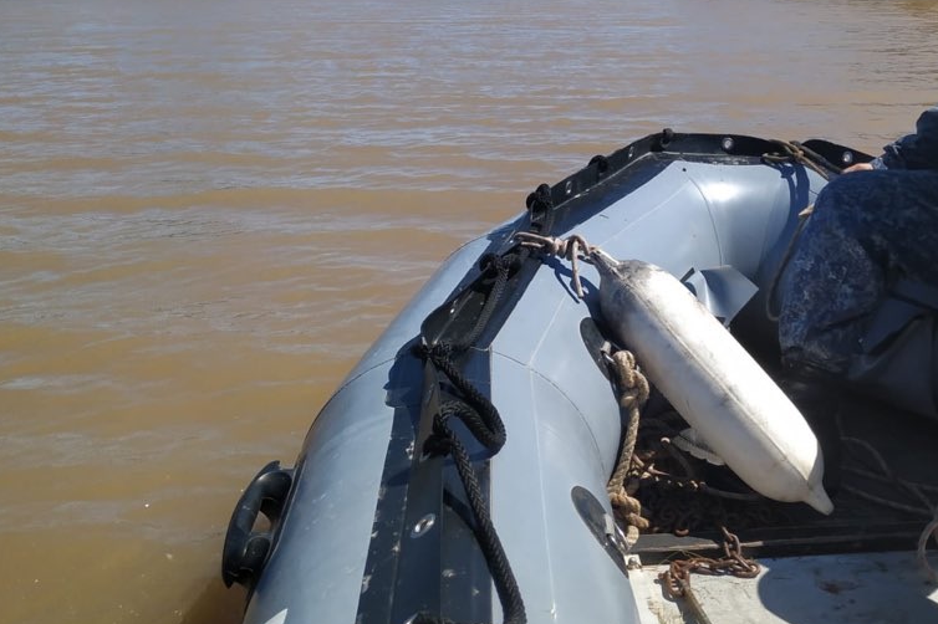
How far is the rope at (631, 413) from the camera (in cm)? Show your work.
Edge pixels: (629, 352), (628, 546)
True size ≈ 39.4 cm
Apparent size = sqrt((629 - 628)^2 + (546 - 352)^2) = 194 px
Focal length ≈ 1000 px
Distance = focal length * true size / apparent size = 1000 * 39.4 / 194 = 203.1 cm
